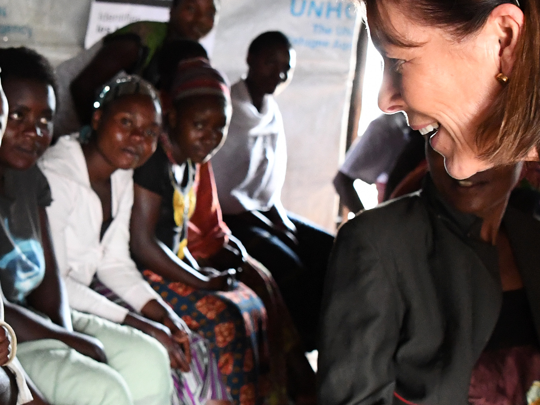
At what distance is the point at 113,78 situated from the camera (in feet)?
11.3

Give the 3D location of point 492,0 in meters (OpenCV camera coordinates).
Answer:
(0.31, -0.28, 1.23)

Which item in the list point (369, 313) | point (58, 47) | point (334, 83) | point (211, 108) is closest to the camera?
point (369, 313)

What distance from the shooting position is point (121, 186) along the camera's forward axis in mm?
3141

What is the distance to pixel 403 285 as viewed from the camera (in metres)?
2.15

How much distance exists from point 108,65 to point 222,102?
0.64m

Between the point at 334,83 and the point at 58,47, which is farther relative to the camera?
the point at 334,83

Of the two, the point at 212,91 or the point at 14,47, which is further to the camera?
the point at 212,91

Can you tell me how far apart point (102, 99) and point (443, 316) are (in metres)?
1.49

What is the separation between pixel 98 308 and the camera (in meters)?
2.87

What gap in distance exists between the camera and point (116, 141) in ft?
9.65

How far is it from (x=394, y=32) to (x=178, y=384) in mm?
1799

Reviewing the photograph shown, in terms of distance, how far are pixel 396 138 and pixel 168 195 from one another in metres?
1.24

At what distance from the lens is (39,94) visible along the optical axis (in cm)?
265

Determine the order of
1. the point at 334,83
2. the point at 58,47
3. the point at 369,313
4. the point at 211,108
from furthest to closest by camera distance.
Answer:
the point at 334,83
the point at 58,47
the point at 211,108
the point at 369,313

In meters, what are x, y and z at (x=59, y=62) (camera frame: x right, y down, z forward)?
(-1.07, -0.71, 4.20)

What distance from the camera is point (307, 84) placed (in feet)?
18.0

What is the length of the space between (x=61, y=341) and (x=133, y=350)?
26 centimetres

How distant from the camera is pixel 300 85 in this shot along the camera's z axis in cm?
547

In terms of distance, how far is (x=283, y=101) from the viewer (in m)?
5.42

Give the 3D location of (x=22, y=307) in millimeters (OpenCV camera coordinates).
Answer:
(-735, 312, 2459)

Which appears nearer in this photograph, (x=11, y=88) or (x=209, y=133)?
(x=11, y=88)

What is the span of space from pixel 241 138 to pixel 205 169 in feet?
2.30
